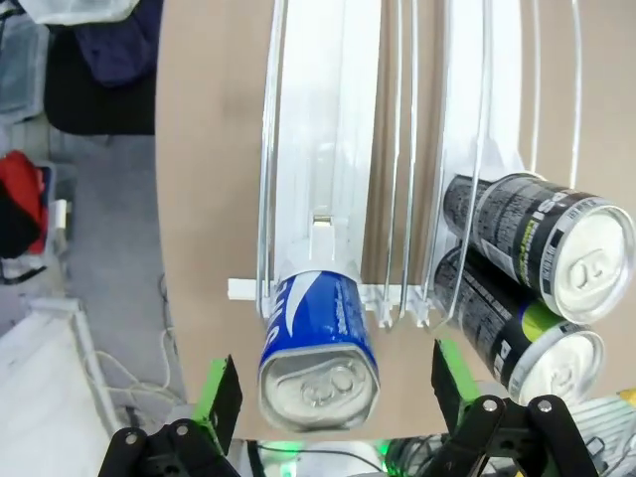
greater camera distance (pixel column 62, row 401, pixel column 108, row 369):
pixel column 108, row 369
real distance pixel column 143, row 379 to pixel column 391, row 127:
154.1 cm
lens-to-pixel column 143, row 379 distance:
137.2 cm
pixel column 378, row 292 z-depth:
28.0 cm
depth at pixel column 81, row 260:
120.5 cm
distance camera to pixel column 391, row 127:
24.2 cm
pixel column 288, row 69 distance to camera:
22.5 cm
